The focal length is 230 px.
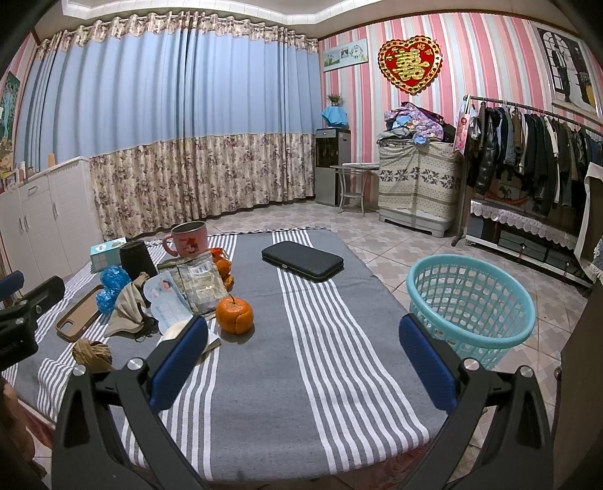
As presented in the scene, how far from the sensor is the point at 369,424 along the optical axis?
0.146 meters

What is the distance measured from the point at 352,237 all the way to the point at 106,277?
70.29 inches

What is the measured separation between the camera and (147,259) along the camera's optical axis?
14.63 inches

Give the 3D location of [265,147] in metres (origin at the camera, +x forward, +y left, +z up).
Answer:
(2.651, 0.452, 1.223)

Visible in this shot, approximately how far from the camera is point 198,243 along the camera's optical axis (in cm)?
44.3

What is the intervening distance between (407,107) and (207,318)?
2.398 metres

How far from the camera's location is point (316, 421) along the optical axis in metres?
0.154

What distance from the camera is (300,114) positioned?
275.2 centimetres

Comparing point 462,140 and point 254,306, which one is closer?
point 254,306

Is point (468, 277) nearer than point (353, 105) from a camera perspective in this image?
Yes

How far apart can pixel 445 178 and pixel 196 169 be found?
2435mm

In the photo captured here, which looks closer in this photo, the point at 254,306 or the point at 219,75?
the point at 254,306

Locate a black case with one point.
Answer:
[303,261]

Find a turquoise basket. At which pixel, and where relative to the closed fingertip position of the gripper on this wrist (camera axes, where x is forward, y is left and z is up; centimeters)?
[471,302], offset (26.0, -36.0, -8.1)

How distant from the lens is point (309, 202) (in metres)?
3.149

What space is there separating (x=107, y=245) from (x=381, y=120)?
9.386ft

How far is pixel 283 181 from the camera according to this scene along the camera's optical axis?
2.946 meters

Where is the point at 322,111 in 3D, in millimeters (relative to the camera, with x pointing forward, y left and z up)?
(2920, -289, 1952)

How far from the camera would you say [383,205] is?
7.349ft
